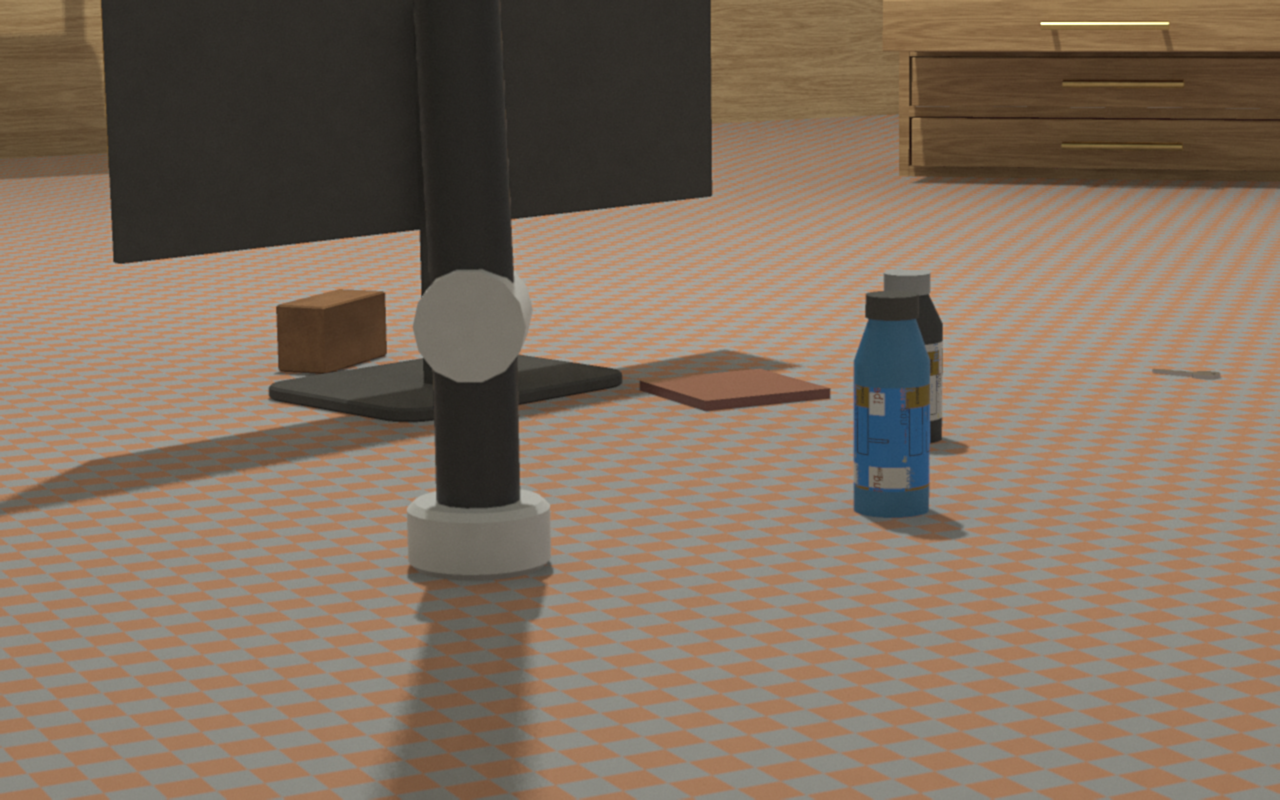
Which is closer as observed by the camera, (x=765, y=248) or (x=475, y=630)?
(x=475, y=630)

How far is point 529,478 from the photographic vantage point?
1.608 m

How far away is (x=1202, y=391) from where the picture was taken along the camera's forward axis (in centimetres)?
188.2

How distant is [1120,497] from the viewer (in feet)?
5.027

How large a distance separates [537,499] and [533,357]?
637 millimetres

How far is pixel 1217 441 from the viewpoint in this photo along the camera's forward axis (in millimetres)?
1696

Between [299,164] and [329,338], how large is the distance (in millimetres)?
237

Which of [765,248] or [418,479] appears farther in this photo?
[765,248]

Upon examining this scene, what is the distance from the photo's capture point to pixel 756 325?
2.230 m

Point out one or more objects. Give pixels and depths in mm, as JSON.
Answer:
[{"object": "monitor", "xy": [345, 145], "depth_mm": 1826}, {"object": "block", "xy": [331, 331], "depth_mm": 2009}]

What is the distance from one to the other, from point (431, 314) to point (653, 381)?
588 millimetres

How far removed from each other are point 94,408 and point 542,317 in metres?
0.524

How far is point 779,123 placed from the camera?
15.224 ft

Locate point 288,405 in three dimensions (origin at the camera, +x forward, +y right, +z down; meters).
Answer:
(1.873, -0.248, 0.004)

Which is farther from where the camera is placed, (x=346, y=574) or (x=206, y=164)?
(x=206, y=164)

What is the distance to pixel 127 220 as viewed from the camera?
170.4 cm

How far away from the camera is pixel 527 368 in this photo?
77.11 inches

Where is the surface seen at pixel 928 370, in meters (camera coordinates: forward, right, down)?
(1.485, 0.162, -0.017)
